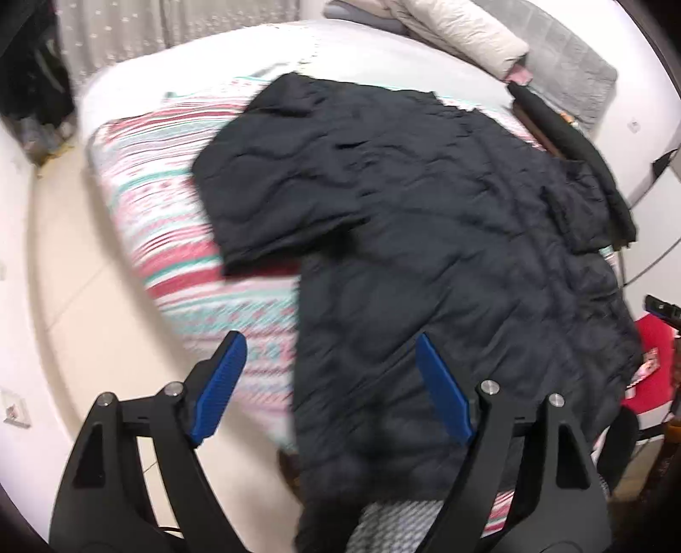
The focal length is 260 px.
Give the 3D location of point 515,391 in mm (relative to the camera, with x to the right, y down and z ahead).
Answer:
(169, 111, 180)

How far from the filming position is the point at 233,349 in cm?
9.8

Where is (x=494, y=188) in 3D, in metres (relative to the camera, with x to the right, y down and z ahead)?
(0.241, -0.125, 0.322)

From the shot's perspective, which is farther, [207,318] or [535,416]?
[207,318]

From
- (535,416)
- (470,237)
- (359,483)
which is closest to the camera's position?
(535,416)

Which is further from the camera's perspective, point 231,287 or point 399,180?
point 399,180

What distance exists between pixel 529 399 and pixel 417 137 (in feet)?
1.274

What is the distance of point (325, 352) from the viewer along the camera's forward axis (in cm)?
19.7

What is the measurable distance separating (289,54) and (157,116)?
468 mm

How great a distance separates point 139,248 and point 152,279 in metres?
0.050

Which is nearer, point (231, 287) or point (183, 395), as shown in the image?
point (183, 395)

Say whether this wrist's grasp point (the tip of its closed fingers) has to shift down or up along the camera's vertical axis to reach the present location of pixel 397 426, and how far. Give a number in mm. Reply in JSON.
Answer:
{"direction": "down", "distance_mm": 79}

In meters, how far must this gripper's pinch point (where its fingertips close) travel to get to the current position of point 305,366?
0.079

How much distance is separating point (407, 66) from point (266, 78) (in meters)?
0.503

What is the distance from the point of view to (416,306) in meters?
0.207

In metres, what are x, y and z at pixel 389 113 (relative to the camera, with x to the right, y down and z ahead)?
(0.098, -0.275, 0.386)

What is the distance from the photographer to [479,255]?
0.769 ft

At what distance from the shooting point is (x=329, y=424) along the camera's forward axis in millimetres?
173

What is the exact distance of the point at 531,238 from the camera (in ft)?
0.968

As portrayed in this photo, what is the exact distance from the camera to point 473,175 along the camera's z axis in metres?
0.325

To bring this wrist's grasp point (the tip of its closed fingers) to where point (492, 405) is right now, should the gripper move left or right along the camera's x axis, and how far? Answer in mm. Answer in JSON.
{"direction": "right", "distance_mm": 50}

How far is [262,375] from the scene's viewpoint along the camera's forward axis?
198 mm

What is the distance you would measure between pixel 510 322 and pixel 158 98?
0.702 metres

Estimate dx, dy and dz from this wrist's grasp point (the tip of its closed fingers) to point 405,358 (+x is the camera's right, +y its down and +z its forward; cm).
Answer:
(5.5, 3.0, 5.5)

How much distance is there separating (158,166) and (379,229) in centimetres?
29.8

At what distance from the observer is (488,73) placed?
900 millimetres

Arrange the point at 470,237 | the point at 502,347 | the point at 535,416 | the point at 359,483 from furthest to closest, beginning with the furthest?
the point at 470,237
the point at 502,347
the point at 359,483
the point at 535,416
